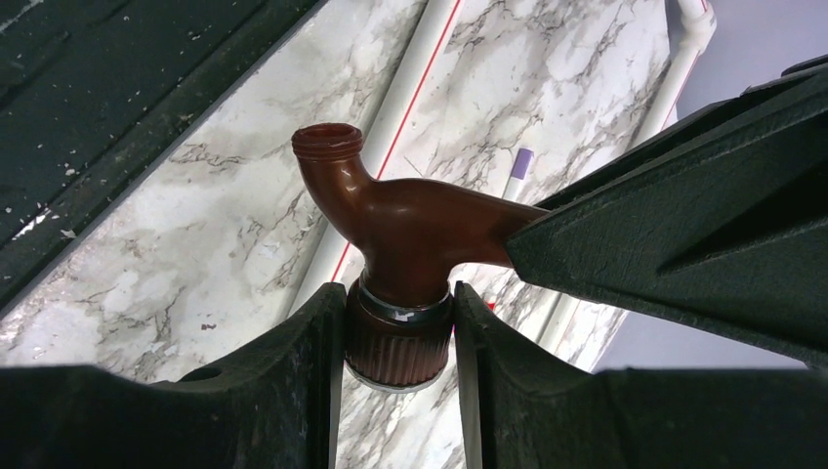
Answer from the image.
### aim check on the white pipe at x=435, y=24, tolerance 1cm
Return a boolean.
false

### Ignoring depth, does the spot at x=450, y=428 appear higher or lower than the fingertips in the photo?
In the photo, the spot at x=450, y=428 appears lower than the fingertips.

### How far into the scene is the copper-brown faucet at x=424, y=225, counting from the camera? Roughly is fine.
The camera is 11cm from the copper-brown faucet at x=424, y=225.

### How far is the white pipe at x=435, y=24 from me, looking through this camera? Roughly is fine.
30cm from the camera.

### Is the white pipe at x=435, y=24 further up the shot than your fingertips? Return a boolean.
True.

